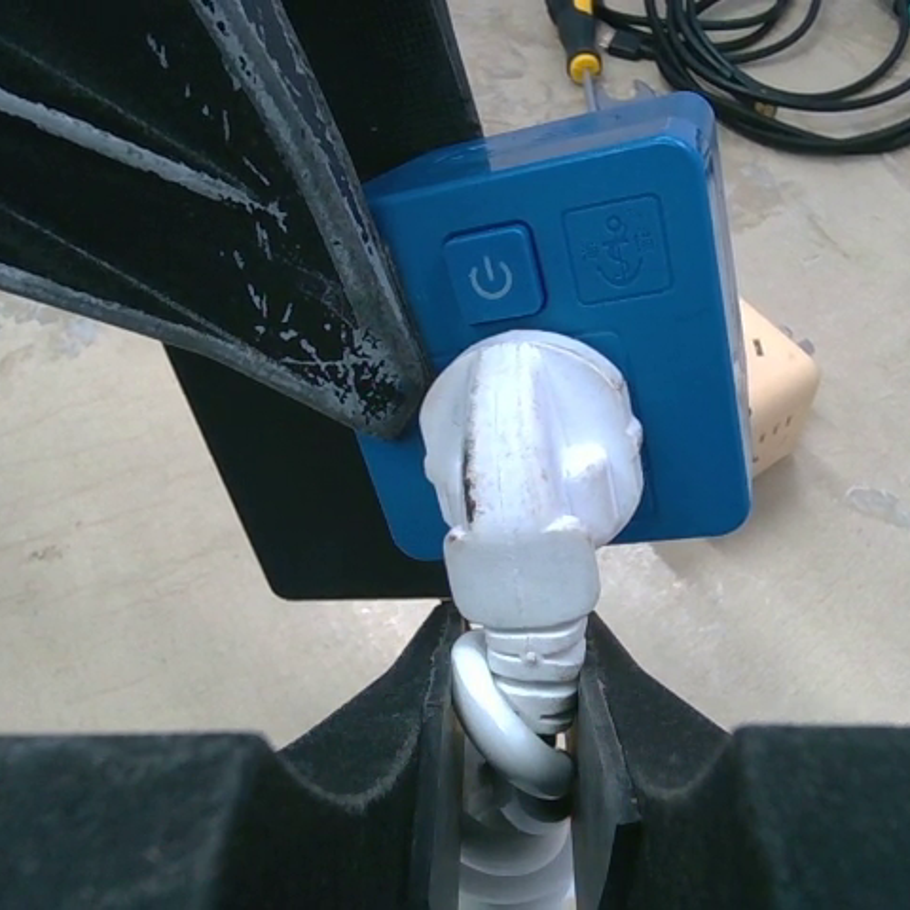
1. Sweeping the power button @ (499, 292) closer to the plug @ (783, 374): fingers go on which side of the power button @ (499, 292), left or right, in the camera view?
Left.
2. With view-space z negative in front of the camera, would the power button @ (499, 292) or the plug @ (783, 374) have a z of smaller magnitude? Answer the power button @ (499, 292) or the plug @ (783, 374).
The power button.
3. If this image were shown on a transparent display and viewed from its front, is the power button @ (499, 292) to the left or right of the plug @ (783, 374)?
Left.
